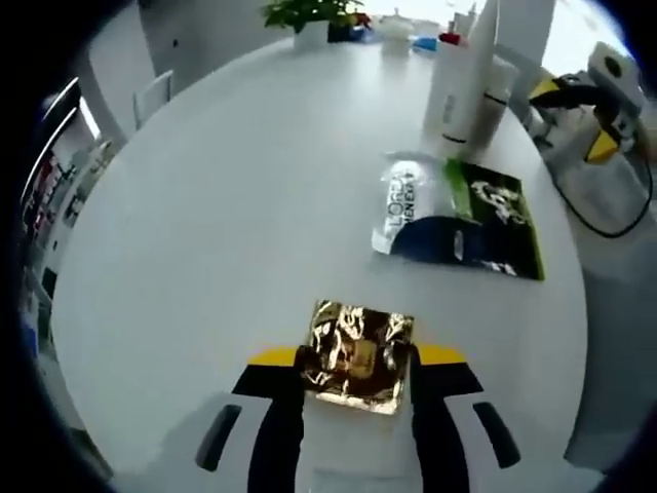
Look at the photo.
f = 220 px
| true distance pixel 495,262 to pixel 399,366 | 10.7 cm. |
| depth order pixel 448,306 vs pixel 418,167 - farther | Pixel 418,167. |
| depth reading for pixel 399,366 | 11.2 cm. |
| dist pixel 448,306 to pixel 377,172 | 12.8 cm. |
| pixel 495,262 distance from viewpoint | 14.2 cm. |
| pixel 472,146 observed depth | 17.1 cm. |
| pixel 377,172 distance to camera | 18.6 cm. |
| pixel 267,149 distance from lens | 21.2 cm. |
